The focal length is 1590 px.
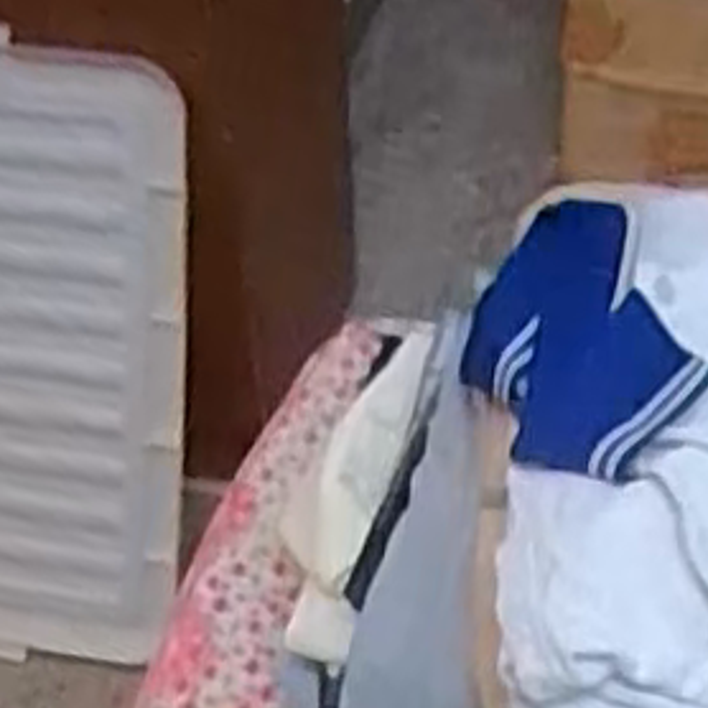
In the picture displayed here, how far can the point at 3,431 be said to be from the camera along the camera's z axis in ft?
5.103

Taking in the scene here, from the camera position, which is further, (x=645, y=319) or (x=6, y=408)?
(x=6, y=408)

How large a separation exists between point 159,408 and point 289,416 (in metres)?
0.543

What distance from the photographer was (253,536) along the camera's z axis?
0.936 metres

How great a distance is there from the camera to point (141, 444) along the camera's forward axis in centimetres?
154.2

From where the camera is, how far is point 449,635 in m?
0.673

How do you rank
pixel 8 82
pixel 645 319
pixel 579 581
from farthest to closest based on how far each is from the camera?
pixel 8 82 → pixel 645 319 → pixel 579 581

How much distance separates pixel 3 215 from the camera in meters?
1.470

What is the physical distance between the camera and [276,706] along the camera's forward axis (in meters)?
0.861

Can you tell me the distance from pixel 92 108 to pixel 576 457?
89.1 cm

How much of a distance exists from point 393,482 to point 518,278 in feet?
0.379

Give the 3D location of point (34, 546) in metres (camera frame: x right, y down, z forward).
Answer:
(-0.321, 0.193, 1.586)

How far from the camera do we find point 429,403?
74.3 centimetres

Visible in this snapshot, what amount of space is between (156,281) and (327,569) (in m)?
0.755

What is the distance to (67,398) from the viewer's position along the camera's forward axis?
1.519 m

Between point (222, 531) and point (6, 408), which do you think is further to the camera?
point (6, 408)

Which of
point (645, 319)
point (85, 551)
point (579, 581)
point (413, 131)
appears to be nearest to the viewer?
point (579, 581)

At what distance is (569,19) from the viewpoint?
2.027m

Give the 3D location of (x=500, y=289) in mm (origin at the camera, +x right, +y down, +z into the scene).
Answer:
(65, -29, 712)

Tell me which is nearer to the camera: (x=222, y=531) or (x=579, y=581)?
(x=579, y=581)

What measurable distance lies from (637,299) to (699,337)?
0.115 feet

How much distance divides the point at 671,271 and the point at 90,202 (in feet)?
2.914

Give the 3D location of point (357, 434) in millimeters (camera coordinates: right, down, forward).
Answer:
(2, 41, 802)
